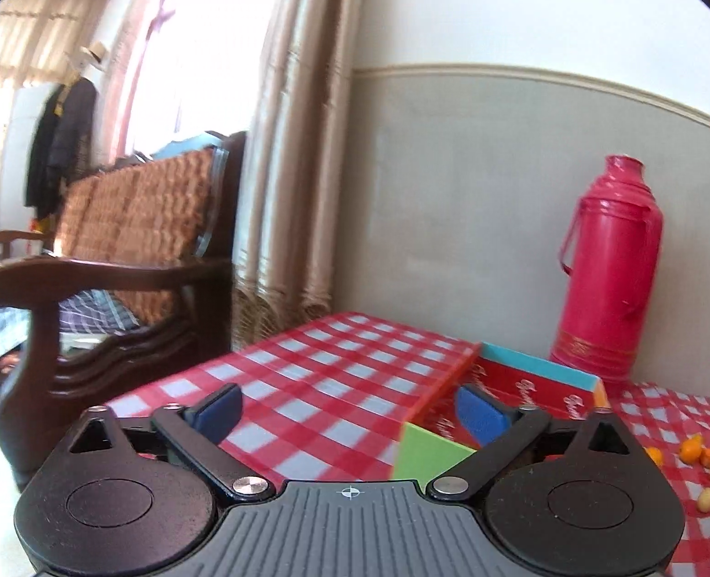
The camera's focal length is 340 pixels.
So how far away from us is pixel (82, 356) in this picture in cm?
49.6

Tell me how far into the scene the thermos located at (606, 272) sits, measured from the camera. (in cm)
38.5

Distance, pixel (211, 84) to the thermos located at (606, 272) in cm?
137.2

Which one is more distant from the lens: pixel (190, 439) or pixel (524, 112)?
pixel (524, 112)

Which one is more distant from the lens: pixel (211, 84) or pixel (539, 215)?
pixel (211, 84)

